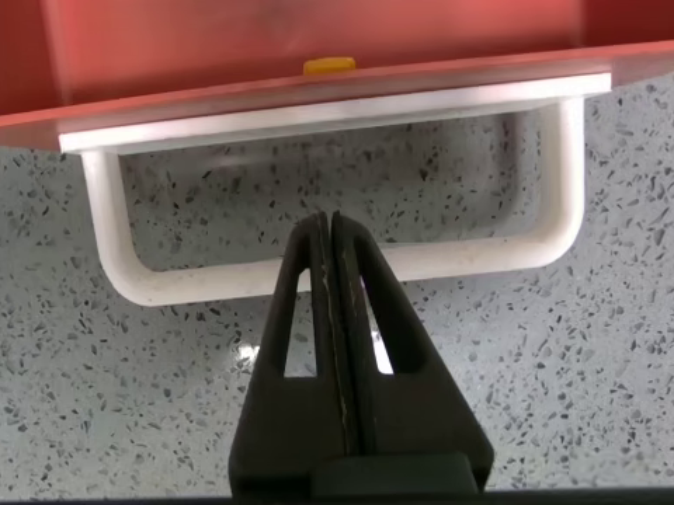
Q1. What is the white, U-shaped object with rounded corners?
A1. A handle

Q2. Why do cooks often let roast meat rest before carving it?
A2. Resting helps the meat hold on to its juices when it is cut.

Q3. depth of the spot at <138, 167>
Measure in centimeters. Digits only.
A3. 16.1

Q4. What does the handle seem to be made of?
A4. The handle seems to be made of smooth plastic.

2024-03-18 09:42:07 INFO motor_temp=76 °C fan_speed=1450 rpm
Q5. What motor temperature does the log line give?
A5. The log line gives a motor temperature of 76 °C.

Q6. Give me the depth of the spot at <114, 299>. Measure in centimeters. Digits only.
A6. 16.6

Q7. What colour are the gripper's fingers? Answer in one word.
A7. Black

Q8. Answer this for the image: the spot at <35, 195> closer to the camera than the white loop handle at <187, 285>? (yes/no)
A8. No

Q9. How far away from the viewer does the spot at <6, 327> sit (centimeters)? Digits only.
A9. 16.3

